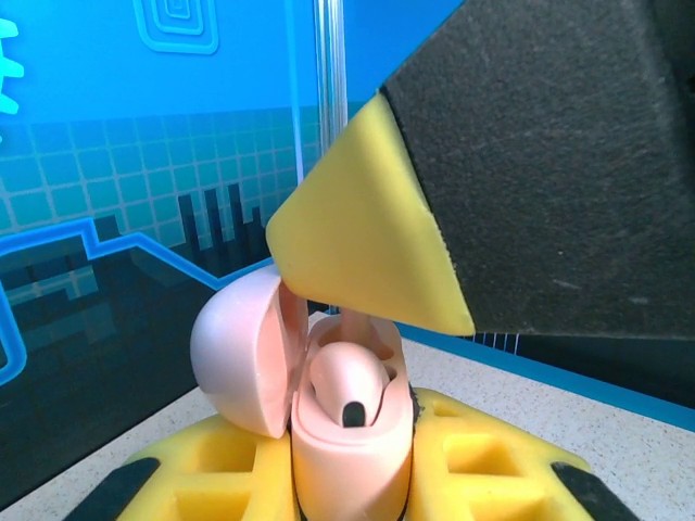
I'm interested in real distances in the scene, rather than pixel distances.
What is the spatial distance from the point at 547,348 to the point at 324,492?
0.714 metres

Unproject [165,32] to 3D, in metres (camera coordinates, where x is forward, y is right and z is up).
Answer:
(0.522, -0.227, 0.284)

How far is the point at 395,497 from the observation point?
64 millimetres

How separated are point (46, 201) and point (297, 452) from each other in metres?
0.512

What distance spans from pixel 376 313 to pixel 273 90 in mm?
682

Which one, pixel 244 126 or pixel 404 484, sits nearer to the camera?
pixel 404 484

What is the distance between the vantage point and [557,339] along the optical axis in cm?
67.2

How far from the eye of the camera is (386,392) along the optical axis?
71 mm

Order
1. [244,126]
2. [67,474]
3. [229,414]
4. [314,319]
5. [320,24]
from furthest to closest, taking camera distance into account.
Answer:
1. [314,319]
2. [320,24]
3. [244,126]
4. [67,474]
5. [229,414]

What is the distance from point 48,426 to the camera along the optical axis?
0.493 metres

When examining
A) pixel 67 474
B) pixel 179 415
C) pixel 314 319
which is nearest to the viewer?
pixel 67 474

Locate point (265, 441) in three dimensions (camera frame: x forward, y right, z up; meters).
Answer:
(0.066, -0.013, -0.028)

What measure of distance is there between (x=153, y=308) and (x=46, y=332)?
129mm

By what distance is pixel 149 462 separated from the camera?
6.1cm

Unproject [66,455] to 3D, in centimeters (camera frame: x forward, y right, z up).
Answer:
(51.6, -34.6, -24.1)

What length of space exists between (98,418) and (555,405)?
24.25 inches

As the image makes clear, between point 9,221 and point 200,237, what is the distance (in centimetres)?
23.0

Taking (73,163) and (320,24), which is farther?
(320,24)

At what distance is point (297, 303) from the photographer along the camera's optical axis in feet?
0.283

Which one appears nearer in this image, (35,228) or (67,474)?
(35,228)

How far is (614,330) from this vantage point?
5.2cm

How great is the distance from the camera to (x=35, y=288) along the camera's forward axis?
18.08 inches

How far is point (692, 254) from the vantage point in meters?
0.048
